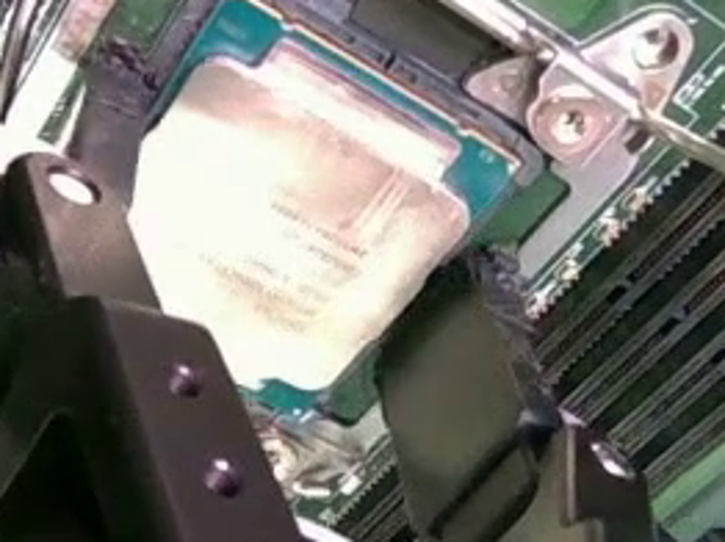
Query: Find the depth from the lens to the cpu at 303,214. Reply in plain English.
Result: Looking through the camera, the cpu at 303,214 is about 0.146 metres away.
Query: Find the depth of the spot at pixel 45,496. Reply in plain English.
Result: Looking through the camera, the spot at pixel 45,496 is about 0.085 metres away.
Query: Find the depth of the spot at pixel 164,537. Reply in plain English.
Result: Looking through the camera, the spot at pixel 164,537 is about 0.069 metres away.
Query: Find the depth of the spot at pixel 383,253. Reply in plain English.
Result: Looking through the camera, the spot at pixel 383,253 is about 0.151 metres away.
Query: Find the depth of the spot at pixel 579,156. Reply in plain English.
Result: Looking through the camera, the spot at pixel 579,156 is about 0.148 metres away.
